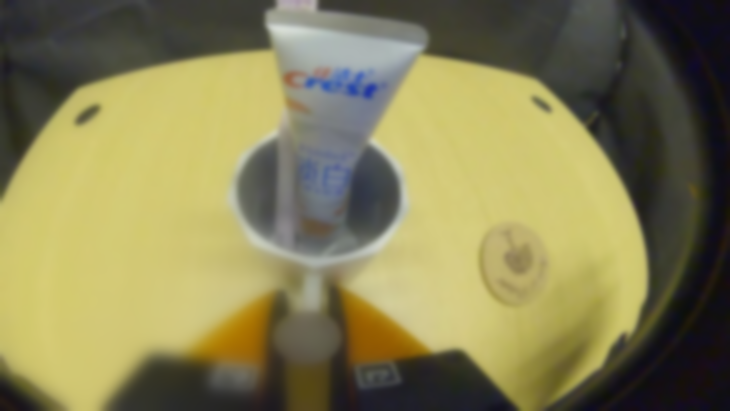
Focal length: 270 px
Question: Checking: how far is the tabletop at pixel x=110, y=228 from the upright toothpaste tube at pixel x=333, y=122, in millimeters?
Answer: 246 mm

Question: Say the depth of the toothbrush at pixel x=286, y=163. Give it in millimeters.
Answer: 113 mm

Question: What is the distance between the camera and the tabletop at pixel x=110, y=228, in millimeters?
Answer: 159 mm

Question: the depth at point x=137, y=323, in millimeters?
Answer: 125 mm

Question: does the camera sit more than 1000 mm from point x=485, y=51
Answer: no

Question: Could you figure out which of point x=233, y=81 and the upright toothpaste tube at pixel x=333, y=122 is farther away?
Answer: point x=233, y=81

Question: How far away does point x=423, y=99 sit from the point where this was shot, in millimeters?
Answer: 368 mm

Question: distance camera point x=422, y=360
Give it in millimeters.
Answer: 76 mm

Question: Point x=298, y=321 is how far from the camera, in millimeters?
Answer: 98 mm

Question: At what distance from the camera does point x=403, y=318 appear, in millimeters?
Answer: 182 mm

